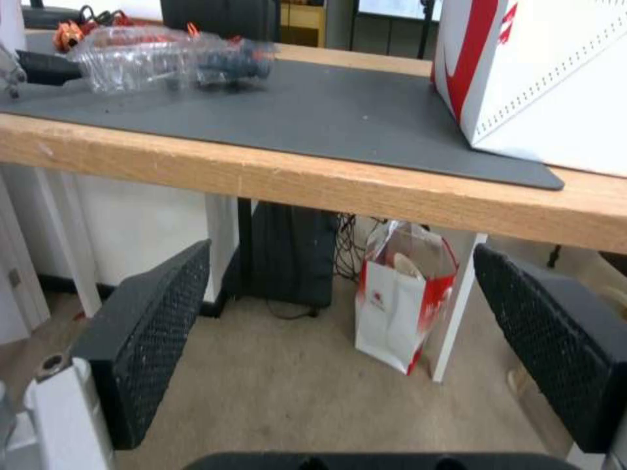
lens-to-spot at (375,45) distance: 103.5 in.
depth separation the spot at (514,212) to the spot at (441,72): 6.5 in.
est. distance the spot at (441,72) to the spot at (514,212): 8.8 in.
the spot at (559,350) z distance from camera: 3.4 in.
the spot at (135,75) vs the spot at (475,396) farther: The spot at (475,396).
sensor-to-spot at (130,384) distance: 2.9 in.
the spot at (375,45) / the spot at (475,396) distance: 87.9 in.
the spot at (135,75) / the spot at (130,384) distance: 13.7 in.
